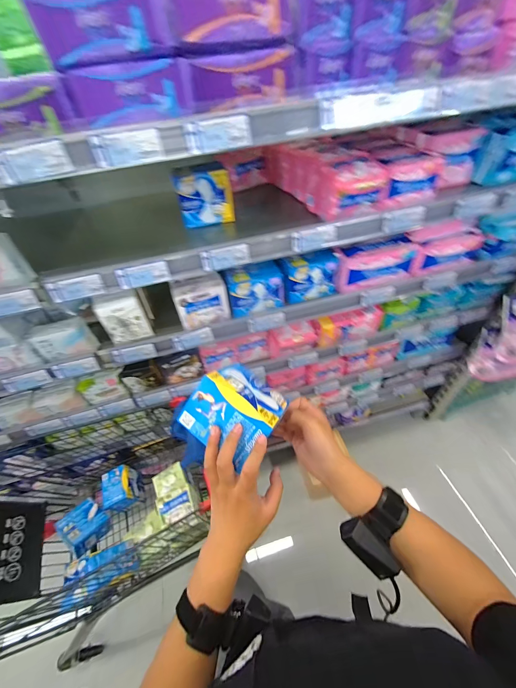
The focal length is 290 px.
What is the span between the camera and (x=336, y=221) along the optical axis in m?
0.58

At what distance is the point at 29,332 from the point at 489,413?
205.9 cm

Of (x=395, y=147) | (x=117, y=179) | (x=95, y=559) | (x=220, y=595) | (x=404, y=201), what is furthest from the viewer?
(x=117, y=179)

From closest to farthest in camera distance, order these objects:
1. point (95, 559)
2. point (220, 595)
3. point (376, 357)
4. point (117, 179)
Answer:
point (220, 595)
point (95, 559)
point (117, 179)
point (376, 357)

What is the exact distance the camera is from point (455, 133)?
2.060 ft

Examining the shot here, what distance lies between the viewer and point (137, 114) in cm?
40.1

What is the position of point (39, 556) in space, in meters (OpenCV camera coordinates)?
(-0.622, 0.606, 0.816)

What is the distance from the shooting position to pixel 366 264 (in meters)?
0.70

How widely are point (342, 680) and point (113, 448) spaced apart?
2.704 feet

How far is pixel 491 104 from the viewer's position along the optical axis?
494 millimetres

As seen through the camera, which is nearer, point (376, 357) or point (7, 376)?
point (7, 376)

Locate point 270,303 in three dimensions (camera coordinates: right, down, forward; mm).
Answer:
(30, -101, 709)

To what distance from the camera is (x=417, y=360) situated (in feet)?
3.82

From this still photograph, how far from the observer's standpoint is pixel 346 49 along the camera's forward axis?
0.42 meters

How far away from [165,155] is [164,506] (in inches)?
31.92

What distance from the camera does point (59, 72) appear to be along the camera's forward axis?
361 mm

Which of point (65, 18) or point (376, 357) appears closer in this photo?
point (65, 18)

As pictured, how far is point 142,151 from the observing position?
41.8cm

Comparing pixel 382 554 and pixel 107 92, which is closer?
pixel 382 554

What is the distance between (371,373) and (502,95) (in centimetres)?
82.5

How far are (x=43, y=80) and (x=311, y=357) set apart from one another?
0.80m

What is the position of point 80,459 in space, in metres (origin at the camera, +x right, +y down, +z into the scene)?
(-0.568, 0.371, 0.920)

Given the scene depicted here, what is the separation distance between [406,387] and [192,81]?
1.41 m
